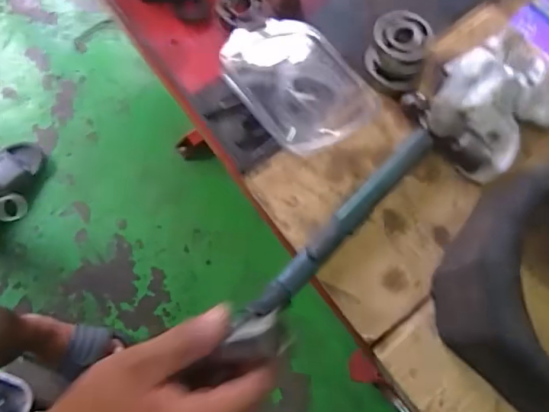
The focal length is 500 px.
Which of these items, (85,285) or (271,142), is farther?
(85,285)

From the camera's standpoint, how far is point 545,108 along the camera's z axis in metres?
0.524

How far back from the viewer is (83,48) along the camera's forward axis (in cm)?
125.3

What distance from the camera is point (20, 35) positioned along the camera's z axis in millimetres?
1237

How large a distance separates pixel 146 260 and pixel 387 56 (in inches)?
31.21

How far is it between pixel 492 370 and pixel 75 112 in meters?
1.092

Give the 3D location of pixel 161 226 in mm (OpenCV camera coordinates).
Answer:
(-268, 47, 1165)

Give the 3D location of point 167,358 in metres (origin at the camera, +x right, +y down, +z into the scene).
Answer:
(-0.066, 0.094, 0.307)

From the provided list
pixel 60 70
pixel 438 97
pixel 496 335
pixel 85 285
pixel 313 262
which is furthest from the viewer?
pixel 60 70

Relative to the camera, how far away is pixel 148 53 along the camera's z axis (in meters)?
0.541

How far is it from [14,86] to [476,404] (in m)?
1.202

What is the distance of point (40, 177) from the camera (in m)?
1.163

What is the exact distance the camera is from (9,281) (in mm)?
1101

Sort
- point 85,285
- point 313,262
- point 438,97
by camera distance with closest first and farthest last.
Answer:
1. point 313,262
2. point 438,97
3. point 85,285

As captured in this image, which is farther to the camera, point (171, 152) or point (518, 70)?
point (171, 152)

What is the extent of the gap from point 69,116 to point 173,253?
444 mm

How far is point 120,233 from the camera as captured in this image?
1.152m

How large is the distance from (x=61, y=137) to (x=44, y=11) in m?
0.368

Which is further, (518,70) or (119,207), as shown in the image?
(119,207)

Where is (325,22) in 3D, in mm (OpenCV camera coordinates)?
(57, -207, 570)

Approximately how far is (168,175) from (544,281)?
860 mm

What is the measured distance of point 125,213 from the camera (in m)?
1.167

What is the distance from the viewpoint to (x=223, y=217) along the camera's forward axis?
1163 mm
